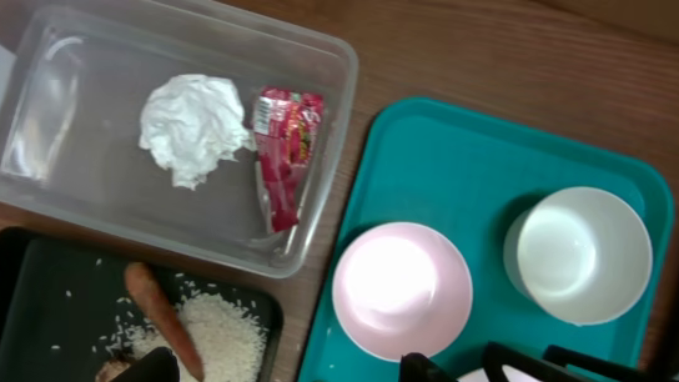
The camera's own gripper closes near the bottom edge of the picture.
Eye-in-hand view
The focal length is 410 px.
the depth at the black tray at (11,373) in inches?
15.2 in

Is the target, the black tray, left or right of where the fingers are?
Left

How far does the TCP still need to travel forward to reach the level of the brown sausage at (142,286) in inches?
9.2 in

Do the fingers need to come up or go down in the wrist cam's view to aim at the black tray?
Down

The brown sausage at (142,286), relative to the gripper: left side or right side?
Left

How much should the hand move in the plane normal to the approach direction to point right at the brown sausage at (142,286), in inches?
Left 5.3 in / down 5.4 in

